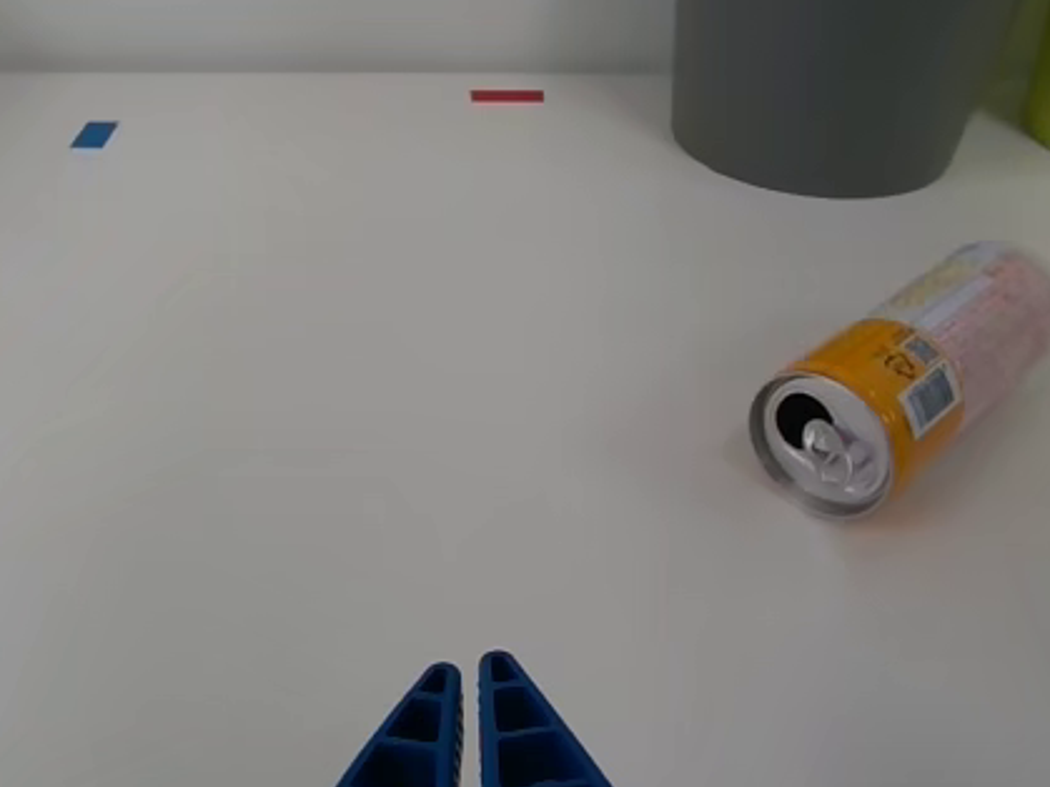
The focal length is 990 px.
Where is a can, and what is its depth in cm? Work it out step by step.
Position in the image: (858, 419)
Edge pixels: (870, 316), (953, 438)
Size in the image = sqrt((953 - 870)^2 + (438 - 316)^2) = 148 px
Real size ≈ 4.8 cm
Distance = focal length * real size / size in the image = 990 * 4.8 / 148 = 32.1 cm
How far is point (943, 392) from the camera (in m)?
0.311
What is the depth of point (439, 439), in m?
0.356
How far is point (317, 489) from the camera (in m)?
0.335
